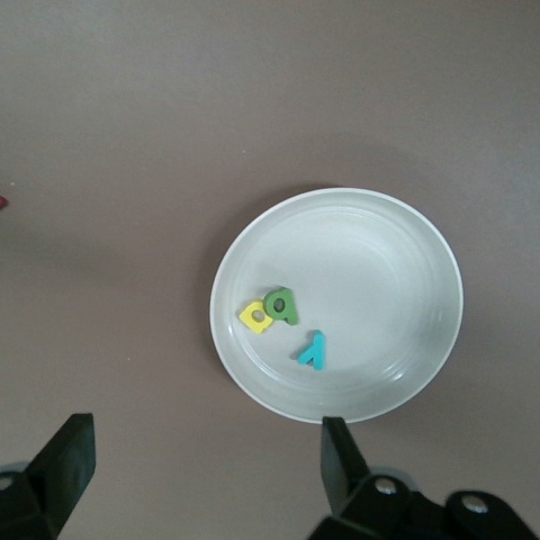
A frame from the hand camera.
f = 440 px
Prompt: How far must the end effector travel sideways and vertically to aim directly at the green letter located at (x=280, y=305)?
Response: right by 4.6 cm; up by 0.9 cm

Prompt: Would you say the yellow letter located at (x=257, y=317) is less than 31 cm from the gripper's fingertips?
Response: yep

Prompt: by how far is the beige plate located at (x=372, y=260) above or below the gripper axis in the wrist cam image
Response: up by 4.7 cm

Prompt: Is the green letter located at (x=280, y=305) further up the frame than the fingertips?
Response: yep

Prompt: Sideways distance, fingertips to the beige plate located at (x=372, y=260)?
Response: right by 11.9 cm

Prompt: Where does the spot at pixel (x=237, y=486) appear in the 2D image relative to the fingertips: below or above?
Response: below

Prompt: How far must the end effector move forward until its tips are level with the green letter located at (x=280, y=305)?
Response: 19.8 cm

